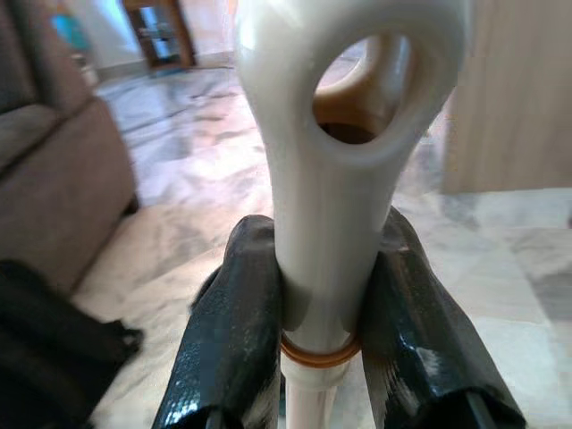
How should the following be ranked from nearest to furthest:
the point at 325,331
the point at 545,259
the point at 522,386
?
the point at 325,331 < the point at 522,386 < the point at 545,259

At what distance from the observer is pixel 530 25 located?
871mm

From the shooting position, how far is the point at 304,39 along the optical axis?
60 millimetres

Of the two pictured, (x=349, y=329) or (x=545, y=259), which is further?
(x=545, y=259)

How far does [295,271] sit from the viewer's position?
7.1 centimetres

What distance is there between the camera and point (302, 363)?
88mm

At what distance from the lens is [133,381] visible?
92.1cm

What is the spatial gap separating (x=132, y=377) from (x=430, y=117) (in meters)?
1.055

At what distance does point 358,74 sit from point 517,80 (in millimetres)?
1097

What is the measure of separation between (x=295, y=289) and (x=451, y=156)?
46.17 inches

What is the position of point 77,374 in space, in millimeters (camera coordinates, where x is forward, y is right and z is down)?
(860, -503, 383)

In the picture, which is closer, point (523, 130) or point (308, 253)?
point (308, 253)

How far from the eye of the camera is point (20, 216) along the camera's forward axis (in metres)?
0.890

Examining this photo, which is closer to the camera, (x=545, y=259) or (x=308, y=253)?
(x=308, y=253)

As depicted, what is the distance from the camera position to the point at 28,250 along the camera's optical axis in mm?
907

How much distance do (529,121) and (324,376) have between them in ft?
3.793

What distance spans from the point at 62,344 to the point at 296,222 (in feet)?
3.265

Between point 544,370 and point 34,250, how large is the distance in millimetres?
1229

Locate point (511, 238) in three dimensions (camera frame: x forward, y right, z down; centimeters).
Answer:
(102.4, 62.2, 7.0)

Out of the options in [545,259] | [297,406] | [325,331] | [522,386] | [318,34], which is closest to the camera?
[318,34]

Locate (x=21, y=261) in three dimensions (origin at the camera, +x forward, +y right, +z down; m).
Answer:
(0.889, -0.658, 0.118)

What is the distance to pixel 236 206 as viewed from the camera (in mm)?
1383

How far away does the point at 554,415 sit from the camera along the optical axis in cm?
71.9
